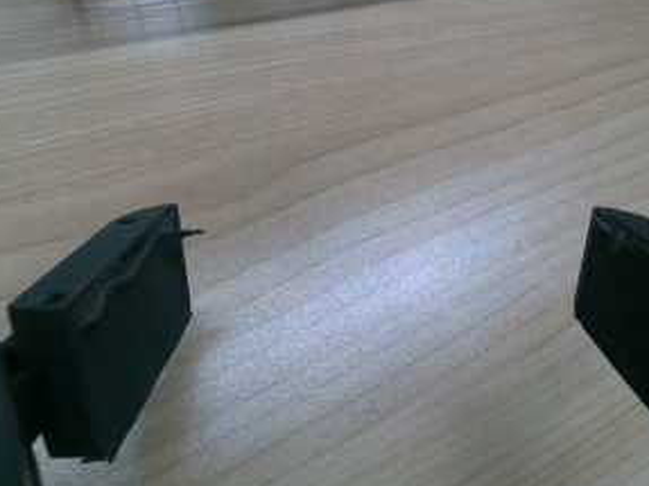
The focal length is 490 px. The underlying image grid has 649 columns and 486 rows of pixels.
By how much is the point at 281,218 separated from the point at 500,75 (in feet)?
0.341

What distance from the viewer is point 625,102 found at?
0.180m

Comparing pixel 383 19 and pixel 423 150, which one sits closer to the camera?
pixel 423 150

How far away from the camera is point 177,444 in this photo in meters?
0.105

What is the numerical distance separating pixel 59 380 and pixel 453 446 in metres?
0.083

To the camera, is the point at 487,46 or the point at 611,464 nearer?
the point at 611,464

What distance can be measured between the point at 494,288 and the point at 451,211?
0.026 m

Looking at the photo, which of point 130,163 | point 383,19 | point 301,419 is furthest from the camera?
point 383,19

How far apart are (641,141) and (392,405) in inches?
5.38

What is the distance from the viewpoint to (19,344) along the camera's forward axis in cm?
6.8

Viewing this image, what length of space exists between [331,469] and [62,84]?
0.131 metres

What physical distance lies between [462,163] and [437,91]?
32 mm

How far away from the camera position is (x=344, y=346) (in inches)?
4.70

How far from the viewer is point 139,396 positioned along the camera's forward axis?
82 mm

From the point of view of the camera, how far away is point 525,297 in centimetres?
13.3

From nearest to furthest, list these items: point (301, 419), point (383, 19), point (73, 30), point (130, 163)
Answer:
point (301, 419) < point (130, 163) < point (73, 30) < point (383, 19)

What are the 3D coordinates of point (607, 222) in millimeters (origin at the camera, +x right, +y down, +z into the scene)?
(52, -4, 87)

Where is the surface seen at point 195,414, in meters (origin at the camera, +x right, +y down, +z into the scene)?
(-0.028, 0.037, 0.108)

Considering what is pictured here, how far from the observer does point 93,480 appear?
0.328 ft

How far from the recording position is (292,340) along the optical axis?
0.119 meters

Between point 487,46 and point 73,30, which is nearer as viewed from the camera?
point 73,30

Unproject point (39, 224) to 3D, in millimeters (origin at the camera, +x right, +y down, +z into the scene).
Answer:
(-70, -5, 125)

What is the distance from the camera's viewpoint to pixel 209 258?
4.99 inches
